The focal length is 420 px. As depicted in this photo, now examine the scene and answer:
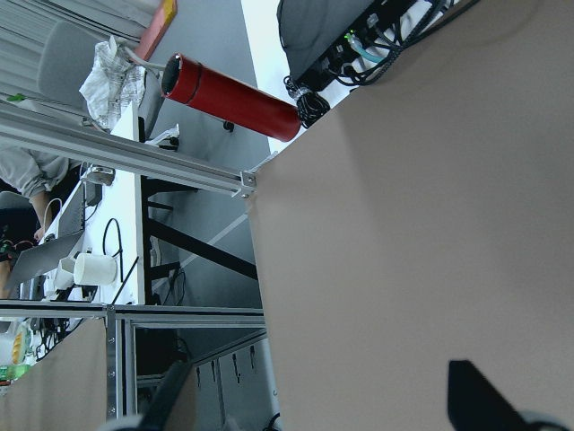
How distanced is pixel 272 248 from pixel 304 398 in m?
0.223

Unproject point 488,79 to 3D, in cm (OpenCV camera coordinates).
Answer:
(20.7, -14.2, 42.9)

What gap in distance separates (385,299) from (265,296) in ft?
0.741

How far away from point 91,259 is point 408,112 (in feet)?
3.523

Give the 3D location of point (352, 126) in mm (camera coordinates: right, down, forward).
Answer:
(88, -122, 559)

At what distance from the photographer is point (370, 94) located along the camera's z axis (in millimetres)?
542

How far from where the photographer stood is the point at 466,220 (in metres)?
0.418

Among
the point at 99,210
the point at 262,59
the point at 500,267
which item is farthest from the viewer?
the point at 99,210

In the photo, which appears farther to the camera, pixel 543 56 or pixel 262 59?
pixel 262 59

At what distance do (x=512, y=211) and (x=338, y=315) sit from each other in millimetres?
245

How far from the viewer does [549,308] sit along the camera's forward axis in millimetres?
345

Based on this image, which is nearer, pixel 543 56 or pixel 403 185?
pixel 543 56

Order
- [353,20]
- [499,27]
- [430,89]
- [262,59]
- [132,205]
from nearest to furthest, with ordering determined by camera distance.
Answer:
[499,27] → [430,89] → [353,20] → [262,59] → [132,205]

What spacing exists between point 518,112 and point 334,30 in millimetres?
257

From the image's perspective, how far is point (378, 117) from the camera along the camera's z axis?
527 mm

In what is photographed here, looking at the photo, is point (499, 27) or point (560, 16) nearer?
point (560, 16)

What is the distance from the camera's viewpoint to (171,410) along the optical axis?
0.106 metres

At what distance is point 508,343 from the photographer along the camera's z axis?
0.367 metres

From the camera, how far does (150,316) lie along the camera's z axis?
99.6cm

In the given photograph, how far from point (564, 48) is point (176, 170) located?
20.28 inches

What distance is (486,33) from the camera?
0.438 metres

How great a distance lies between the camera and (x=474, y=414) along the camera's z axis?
0.351 feet

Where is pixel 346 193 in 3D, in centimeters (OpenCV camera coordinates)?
(7.8, -3.2, 55.1)
